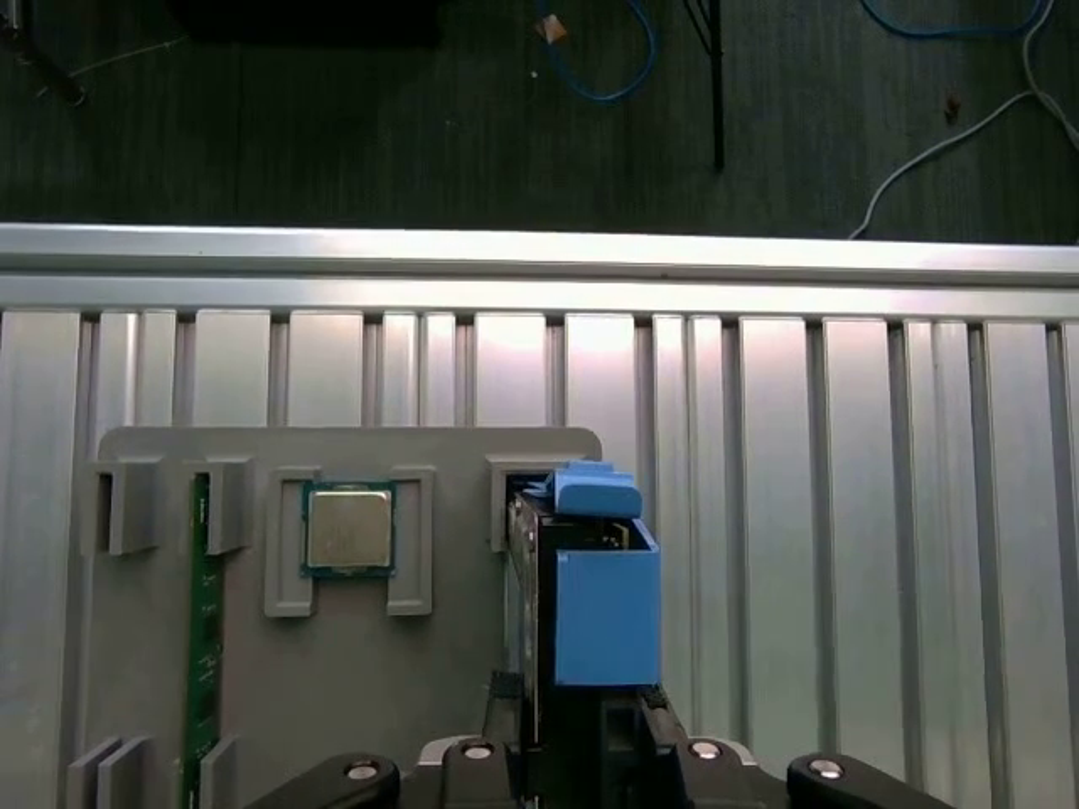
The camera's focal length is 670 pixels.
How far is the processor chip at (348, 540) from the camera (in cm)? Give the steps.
Actual size ≈ 3.6 cm
Edge pixels: (348, 484), (348, 575)
Size in pixels = 575 − 484 = 91 px
Distance from the camera = focal length × actual size / size in pixels = 670 × 3.6 / 91 = 26.5 cm
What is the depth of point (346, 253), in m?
0.29
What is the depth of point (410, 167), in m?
1.13
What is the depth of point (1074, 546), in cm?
30.6
